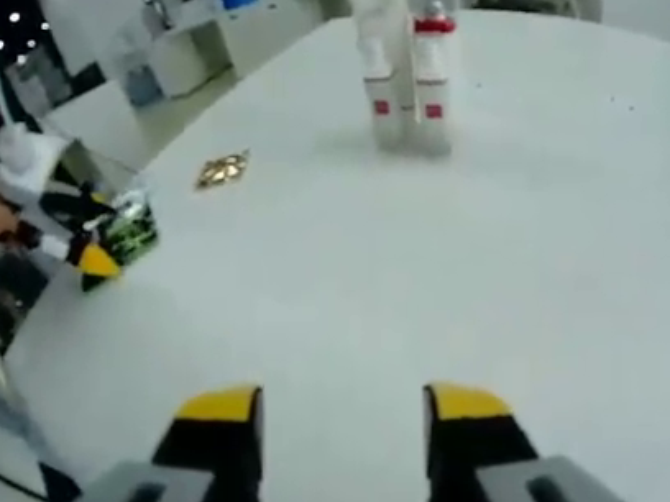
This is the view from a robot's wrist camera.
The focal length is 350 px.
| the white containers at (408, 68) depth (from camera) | 0.28 m |
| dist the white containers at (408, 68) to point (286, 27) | 2.56 m |
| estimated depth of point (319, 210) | 0.31 m |
